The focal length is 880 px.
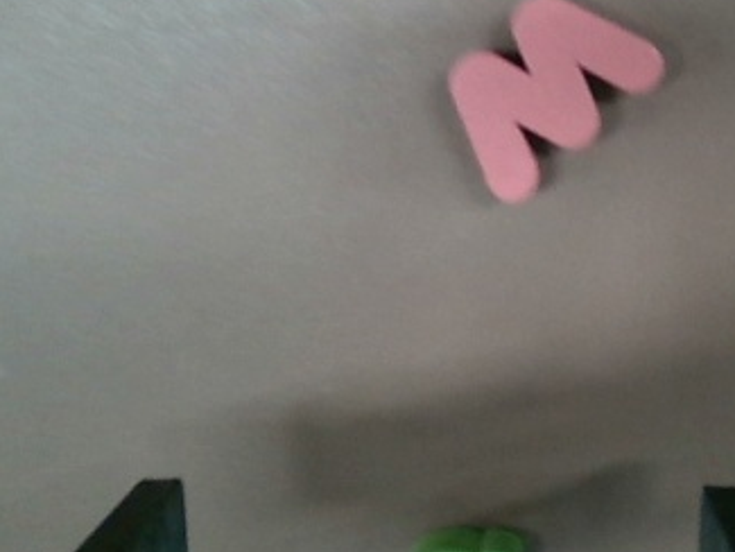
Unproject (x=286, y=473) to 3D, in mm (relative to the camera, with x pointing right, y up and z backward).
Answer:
(-15, -39, -183)

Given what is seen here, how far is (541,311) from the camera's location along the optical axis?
161 mm

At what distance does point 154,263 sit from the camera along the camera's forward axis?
0.573 ft

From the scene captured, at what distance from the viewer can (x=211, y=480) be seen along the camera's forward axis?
18.7 cm

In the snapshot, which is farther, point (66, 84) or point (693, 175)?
point (66, 84)

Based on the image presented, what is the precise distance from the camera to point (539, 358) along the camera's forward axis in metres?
0.163

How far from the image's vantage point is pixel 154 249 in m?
0.174

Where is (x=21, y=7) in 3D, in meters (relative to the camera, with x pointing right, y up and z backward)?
(-0.062, 0.049, -0.165)

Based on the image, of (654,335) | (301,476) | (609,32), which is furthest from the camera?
(301,476)

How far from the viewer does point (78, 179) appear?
173 mm

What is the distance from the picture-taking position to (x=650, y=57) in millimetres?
135

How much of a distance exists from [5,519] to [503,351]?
0.111m

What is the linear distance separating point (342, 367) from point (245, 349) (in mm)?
19

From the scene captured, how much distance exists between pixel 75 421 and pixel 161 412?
1.8 cm

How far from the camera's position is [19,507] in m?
0.199

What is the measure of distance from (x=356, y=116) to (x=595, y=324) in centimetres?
5.8

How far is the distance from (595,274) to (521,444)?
0.037 metres

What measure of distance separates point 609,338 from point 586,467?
2.7 centimetres

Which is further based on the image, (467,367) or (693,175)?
(467,367)

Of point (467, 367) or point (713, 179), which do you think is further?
point (467, 367)

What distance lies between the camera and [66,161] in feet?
0.565

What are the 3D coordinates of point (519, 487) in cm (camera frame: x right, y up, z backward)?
(3.0, -4.1, -17.3)

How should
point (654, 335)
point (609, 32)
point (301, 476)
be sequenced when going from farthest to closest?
1. point (301, 476)
2. point (654, 335)
3. point (609, 32)
